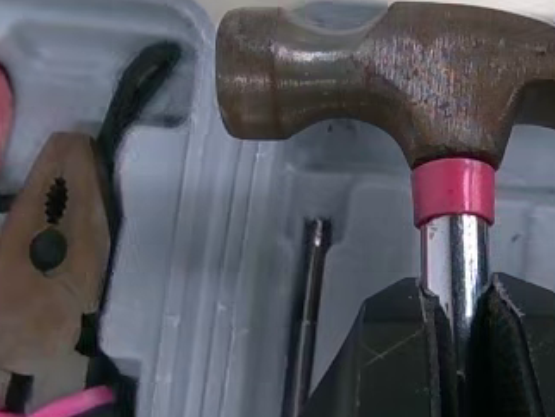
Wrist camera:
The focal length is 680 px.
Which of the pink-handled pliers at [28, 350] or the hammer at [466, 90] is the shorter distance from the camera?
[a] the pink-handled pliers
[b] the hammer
b
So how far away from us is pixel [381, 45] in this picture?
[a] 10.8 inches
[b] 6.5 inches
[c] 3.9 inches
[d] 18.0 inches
c
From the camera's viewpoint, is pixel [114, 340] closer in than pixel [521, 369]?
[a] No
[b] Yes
a
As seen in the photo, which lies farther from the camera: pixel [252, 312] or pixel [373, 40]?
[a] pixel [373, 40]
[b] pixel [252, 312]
b
